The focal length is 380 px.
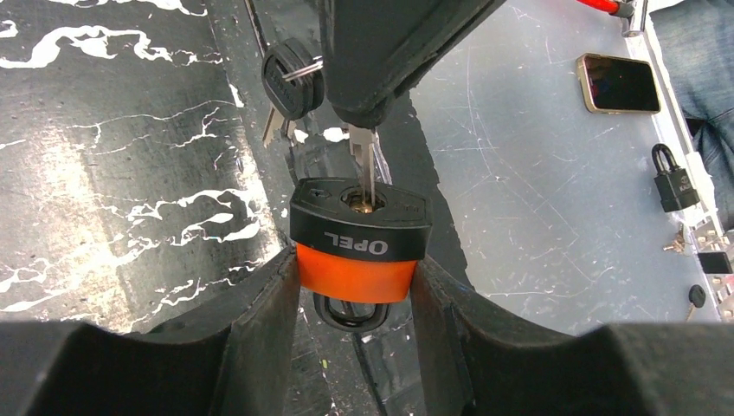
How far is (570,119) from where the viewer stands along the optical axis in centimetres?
44.0

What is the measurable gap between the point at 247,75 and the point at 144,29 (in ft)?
0.247

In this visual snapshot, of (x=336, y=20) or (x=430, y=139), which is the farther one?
(x=430, y=139)

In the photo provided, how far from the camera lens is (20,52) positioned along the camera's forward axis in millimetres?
229

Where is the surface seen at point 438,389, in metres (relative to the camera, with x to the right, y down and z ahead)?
(0.019, 0.044, 0.092)

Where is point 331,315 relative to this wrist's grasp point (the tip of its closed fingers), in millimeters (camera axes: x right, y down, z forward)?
(-9, 24, 3)

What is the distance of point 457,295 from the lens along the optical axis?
0.095 metres

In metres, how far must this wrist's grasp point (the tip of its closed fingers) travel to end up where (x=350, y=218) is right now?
0.039

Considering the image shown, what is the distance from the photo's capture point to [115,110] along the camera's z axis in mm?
246

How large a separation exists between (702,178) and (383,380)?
56.3 cm

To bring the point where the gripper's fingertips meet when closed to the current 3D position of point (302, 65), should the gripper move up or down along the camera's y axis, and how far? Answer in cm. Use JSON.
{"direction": "up", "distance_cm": 6.0}

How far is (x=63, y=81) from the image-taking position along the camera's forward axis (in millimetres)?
236

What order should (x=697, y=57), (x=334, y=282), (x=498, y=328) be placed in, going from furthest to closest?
1. (x=697, y=57)
2. (x=334, y=282)
3. (x=498, y=328)

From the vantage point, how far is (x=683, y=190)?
48.0 centimetres

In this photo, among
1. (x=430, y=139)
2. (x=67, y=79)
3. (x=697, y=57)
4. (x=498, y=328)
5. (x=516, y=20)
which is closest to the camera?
(x=498, y=328)

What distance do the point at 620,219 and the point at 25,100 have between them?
0.571 meters

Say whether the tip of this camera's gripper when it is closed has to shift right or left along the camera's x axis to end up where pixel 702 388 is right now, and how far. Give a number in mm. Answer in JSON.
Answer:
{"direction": "right", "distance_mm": 31}

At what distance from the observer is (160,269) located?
0.797 feet

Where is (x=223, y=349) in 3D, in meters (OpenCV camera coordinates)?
(-0.024, 0.024, 0.065)

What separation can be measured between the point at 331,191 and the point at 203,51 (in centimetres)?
21.8

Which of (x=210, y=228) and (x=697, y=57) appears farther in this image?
(x=697, y=57)

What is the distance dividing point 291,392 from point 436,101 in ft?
0.917

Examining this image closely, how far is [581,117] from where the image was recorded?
449mm

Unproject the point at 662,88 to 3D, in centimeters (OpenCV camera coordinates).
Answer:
(44.2, -17.9, 54.0)

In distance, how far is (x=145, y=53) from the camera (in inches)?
10.19

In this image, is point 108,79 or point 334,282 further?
point 108,79

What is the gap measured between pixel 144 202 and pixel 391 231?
0.659ft
